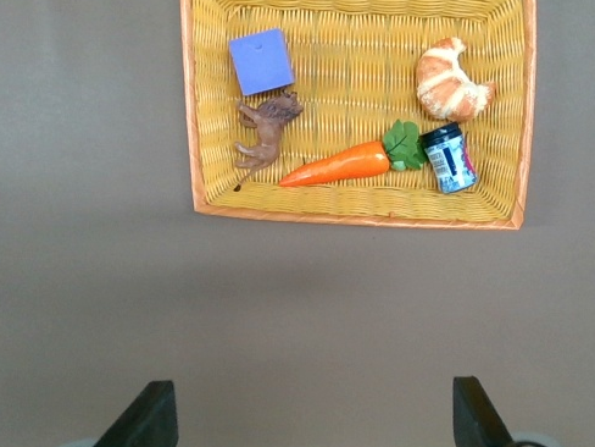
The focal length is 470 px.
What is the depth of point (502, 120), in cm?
56.7
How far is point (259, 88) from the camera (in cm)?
53.8
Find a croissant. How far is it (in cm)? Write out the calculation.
Pixel: (449, 95)
Opposite edges: (426, 52), (474, 116)
Span in pixels = sqrt((474 - 426)**2 + (116 - 52)**2) = 80 px
Real span ~ 9.5 cm
Distance from the camera = focal length * real span / span in pixels = 470 * 9.5 / 80 = 55.8 cm
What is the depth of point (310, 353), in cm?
64.3
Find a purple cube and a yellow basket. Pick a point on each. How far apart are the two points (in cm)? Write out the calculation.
Purple cube: at (260, 55), depth ~ 53.1 cm
Yellow basket: at (357, 25), depth ~ 57.2 cm
Gap in the image plane ~ 12.2 cm
Depth gap = 57.2 - 53.1 = 4.1 cm
Straight-line distance = sqrt(gap in the image plane**2 + depth gap**2) = sqrt(12.2**2 + 4.1**2) = 12.9 cm
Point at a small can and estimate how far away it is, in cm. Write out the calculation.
Pixel: (444, 144)
Opposite edges: (437, 129), (461, 188)
Span in pixels = sqrt((461 - 437)**2 + (188 - 129)**2) = 64 px
Real span ~ 7.5 cm
Distance from the camera = focal length * real span / span in pixels = 470 * 7.5 / 64 = 55.1 cm
